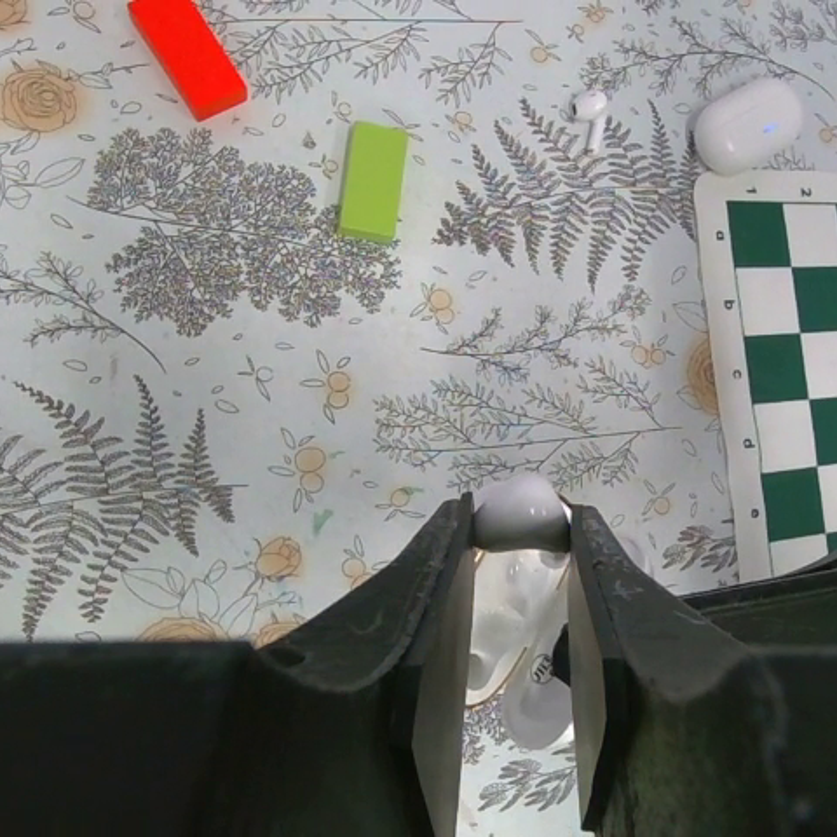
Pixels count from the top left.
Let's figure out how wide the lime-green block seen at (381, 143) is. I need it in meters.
about 0.025 m
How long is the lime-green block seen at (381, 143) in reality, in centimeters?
about 5.2 cm
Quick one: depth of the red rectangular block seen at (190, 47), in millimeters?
about 314 mm
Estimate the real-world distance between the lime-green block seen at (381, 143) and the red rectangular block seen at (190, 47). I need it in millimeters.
about 86 mm
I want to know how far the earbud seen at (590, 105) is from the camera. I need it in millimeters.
about 374 mm
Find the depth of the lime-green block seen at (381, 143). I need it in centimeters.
about 33.7 cm
